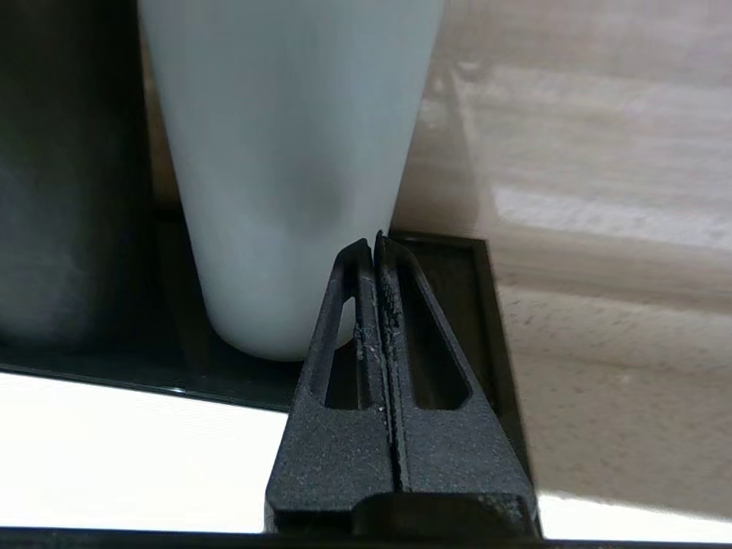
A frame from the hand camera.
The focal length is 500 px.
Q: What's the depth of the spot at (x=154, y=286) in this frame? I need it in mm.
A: It's 173 millimeters away.
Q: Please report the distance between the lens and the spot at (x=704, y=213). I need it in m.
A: It's roughly 0.224 meters from the lens.
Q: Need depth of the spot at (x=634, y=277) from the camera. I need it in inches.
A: Approximately 9.6 inches.
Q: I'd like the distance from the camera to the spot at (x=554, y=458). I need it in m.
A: I'd estimate 0.215 meters.
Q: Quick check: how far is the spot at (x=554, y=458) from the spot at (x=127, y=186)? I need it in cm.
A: Close to 19.8 centimeters.
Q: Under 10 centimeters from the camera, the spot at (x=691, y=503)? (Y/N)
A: N.
